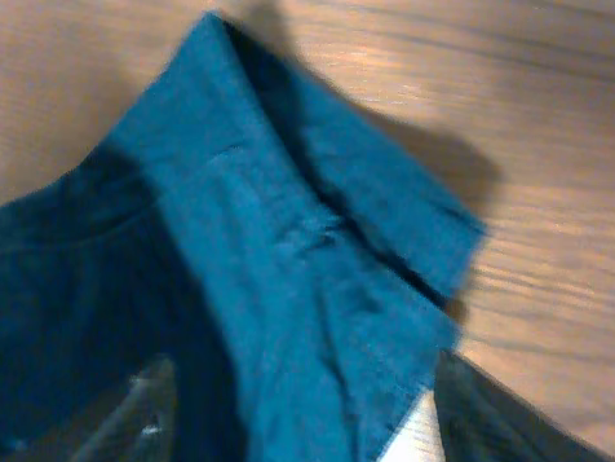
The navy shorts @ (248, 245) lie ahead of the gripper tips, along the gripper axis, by 140 mm.
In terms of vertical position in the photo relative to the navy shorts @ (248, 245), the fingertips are further down.
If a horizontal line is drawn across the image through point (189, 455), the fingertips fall above it.
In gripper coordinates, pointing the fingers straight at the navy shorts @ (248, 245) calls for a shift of 30 mm to the left and 34 mm down.
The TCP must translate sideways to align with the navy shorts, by 30 mm to the left.
